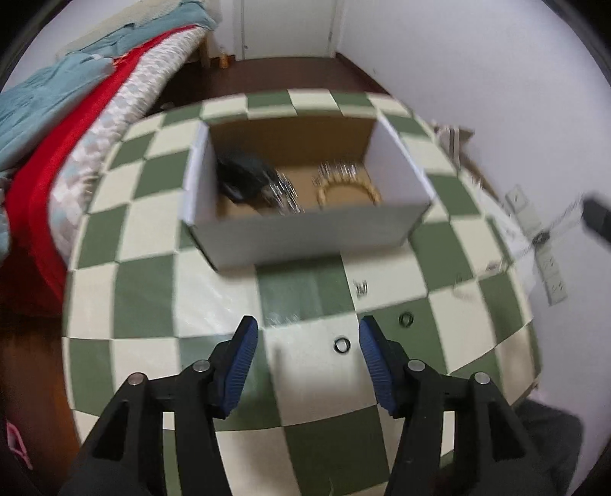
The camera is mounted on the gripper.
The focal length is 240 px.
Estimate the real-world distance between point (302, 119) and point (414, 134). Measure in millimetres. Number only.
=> 233
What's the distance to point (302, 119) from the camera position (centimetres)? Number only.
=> 20.0
